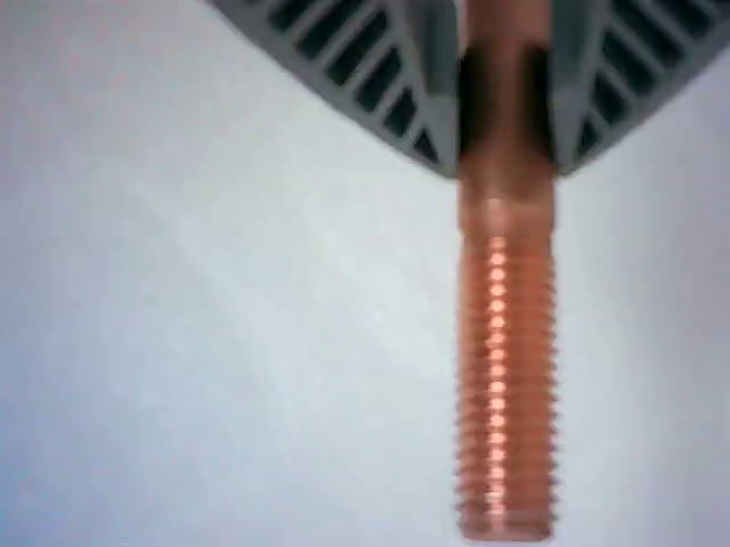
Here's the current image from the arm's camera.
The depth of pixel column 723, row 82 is 6 in.
